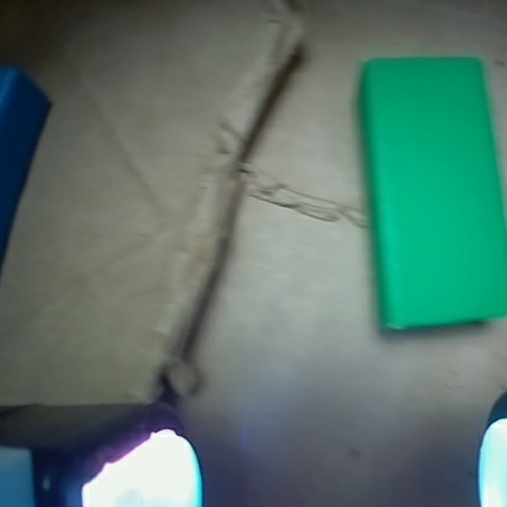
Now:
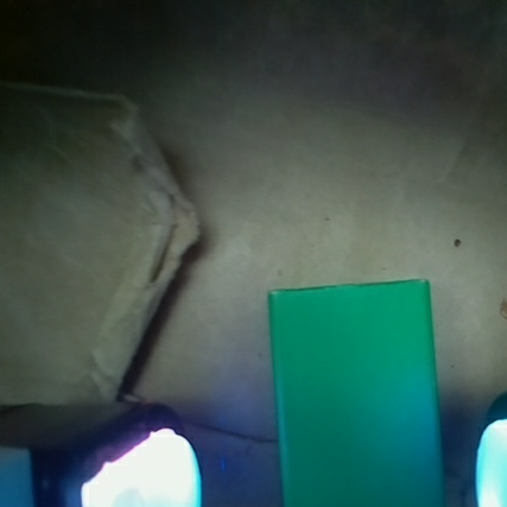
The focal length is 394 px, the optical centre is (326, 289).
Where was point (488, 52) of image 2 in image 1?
out of view
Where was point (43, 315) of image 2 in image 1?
[176, 112]
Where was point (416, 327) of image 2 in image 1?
[478, 91]
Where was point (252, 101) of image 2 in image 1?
out of view
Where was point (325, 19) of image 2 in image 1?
out of view
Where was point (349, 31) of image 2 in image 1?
out of view
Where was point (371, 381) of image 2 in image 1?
[447, 129]
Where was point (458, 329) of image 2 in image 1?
out of view
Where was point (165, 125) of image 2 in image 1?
out of view
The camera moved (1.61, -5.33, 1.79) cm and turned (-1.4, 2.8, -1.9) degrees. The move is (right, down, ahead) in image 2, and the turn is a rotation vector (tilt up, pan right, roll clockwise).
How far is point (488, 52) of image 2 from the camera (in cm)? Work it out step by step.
In image 1: out of view, so can't triangulate
Depth ~ 7.2 cm
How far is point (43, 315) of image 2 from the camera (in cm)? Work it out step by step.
In image 1: (176, 112)
Lens distortion: too large to triangulate
Depth ~ 7.5 cm
